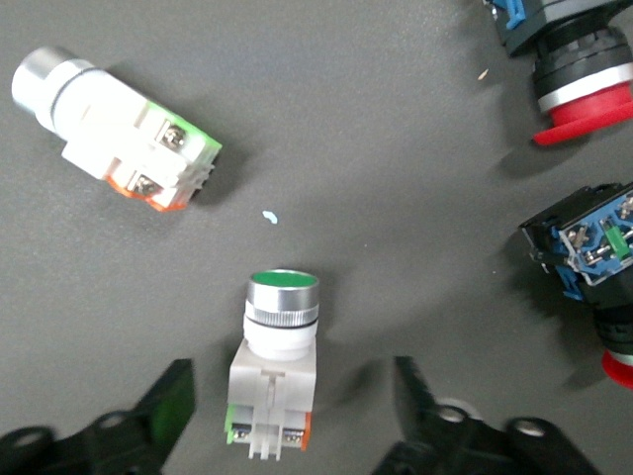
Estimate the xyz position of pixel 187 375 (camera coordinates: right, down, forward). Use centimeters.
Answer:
(-5.1, 5.2, 14.7)

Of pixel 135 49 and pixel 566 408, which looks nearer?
pixel 135 49

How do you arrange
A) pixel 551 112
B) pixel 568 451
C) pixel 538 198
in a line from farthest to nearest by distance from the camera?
pixel 538 198 > pixel 551 112 > pixel 568 451

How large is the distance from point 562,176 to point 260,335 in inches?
5.52

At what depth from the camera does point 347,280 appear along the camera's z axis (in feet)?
0.542

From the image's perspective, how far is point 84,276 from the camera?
0.162 meters

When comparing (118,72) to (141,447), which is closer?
(141,447)

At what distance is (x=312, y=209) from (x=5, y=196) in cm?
12.7

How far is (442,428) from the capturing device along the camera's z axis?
10.3 centimetres

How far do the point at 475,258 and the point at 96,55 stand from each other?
0.577 feet

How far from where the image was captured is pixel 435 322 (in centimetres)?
16.9

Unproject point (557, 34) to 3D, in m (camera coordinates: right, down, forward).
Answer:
(0.082, -0.071, 0.130)

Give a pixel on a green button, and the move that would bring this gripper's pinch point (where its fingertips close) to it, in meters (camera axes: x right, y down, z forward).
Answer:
(275, 371), offset (-0.005, -0.016, -0.029)

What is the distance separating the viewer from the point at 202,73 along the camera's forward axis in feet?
0.500

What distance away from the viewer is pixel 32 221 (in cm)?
15.9

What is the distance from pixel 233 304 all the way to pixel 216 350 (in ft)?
0.075

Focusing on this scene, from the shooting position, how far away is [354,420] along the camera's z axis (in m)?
0.174

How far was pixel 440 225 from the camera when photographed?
6.40 inches
